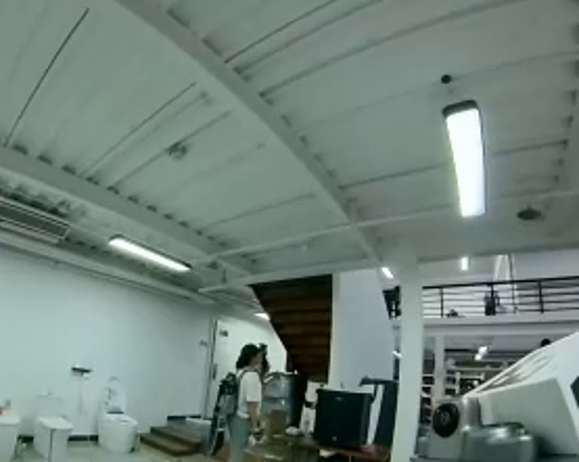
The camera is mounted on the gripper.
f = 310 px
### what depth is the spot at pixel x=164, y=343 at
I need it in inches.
Somewhere near 187.4 in.

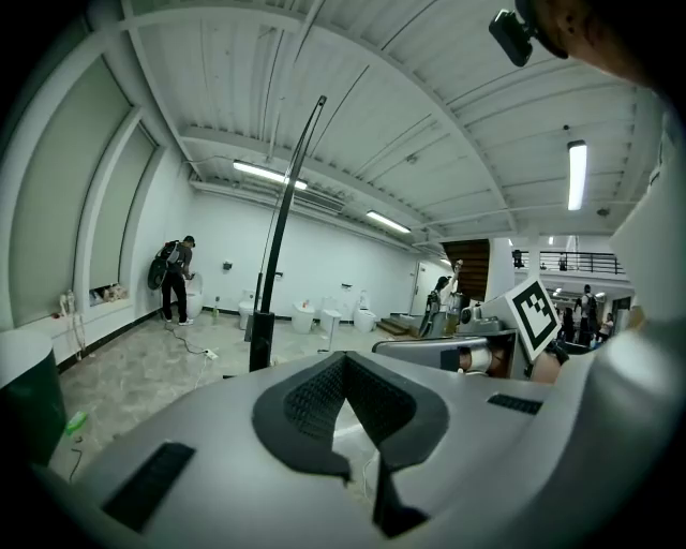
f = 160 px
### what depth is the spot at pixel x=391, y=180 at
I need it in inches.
Somewhere near 93.7 in.

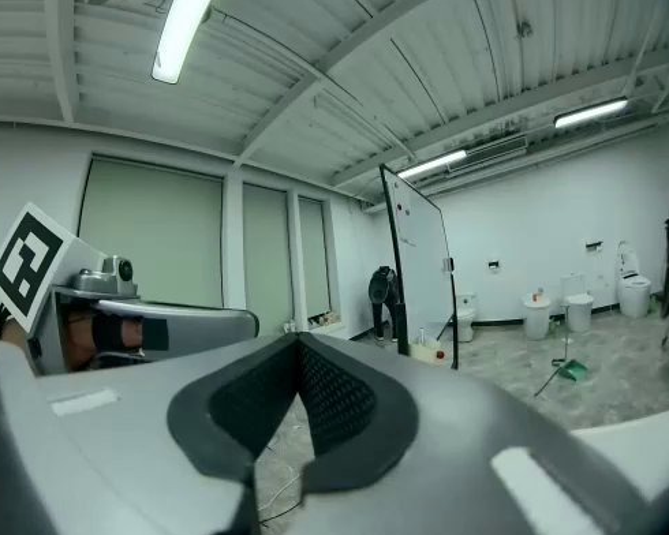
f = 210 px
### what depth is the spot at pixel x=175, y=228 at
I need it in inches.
Somewhere near 73.6 in.

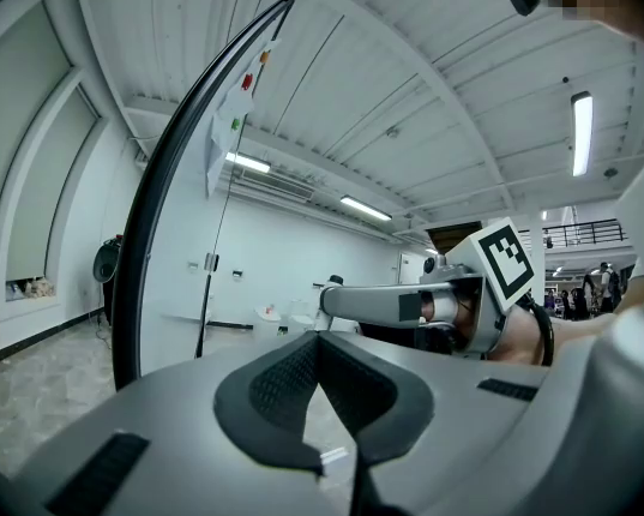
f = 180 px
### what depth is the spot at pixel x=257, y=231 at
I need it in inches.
Somewhere near 135.8 in.

